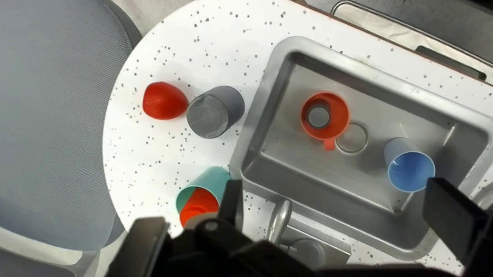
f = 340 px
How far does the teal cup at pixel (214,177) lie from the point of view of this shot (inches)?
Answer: About 14.7 in.
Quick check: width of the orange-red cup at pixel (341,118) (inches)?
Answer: About 2.1 in.
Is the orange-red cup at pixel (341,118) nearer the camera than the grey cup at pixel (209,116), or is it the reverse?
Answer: The grey cup.
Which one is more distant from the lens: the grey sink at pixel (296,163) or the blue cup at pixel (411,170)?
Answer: The grey sink.
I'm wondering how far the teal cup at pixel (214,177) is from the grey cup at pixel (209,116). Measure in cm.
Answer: About 7.9 cm.
